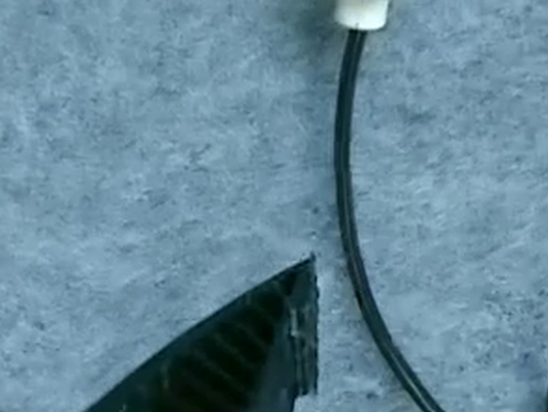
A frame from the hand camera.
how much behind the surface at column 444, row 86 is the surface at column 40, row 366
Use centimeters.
approximately 4.4 centimeters

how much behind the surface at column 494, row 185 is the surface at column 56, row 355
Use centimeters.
approximately 3.6 centimeters

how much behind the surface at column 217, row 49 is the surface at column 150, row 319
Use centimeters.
approximately 2.9 centimeters

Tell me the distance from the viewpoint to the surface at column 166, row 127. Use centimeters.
approximately 19.3 centimeters

